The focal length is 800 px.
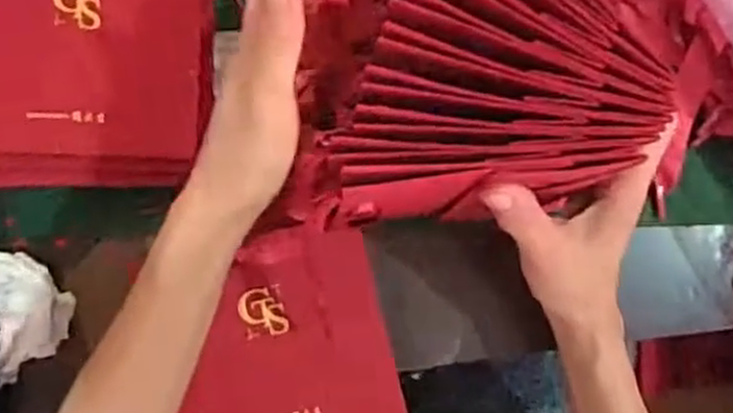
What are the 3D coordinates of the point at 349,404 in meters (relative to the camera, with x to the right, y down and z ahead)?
(-0.011, 0.120, 0.481)

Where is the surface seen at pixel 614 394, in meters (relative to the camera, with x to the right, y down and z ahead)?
(0.138, 0.105, 0.442)

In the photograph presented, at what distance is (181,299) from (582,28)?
22.4cm

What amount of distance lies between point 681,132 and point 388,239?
19.5 centimetres

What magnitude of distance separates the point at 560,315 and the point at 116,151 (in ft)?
0.870

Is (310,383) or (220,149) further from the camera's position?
(310,383)

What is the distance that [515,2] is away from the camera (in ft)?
1.185

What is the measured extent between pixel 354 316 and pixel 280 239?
6.5cm

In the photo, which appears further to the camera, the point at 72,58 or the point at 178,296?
the point at 72,58

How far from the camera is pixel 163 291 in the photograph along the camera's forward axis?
1.217 ft

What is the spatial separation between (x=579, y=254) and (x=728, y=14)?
162 millimetres

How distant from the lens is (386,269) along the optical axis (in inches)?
19.42

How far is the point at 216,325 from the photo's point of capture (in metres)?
0.475

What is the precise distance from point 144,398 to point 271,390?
105 mm

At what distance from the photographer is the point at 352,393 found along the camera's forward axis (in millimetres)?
482

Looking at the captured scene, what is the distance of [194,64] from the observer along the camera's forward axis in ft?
1.512

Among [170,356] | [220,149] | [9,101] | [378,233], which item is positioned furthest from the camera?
[378,233]

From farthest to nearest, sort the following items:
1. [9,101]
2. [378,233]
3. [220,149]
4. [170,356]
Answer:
[378,233] → [9,101] → [170,356] → [220,149]

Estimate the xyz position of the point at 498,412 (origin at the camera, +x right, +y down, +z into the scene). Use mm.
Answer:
(91, 143, 550)

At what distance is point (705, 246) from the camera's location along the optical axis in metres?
0.512

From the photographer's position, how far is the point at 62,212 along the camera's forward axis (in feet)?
1.539

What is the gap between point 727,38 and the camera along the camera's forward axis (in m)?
0.454

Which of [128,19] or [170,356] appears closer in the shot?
[170,356]
